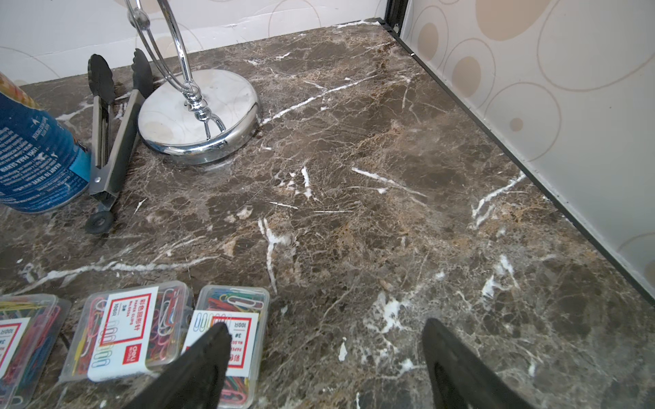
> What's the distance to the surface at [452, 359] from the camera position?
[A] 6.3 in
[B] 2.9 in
B
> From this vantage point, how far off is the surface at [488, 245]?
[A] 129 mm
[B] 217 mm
B
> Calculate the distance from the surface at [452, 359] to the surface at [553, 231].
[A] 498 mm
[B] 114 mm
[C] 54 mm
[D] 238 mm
D
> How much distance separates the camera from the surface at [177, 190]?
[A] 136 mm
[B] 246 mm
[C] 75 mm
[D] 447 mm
B
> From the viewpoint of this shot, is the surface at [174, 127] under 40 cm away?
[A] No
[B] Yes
B
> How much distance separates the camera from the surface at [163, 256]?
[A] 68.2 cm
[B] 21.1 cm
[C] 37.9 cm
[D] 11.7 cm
B
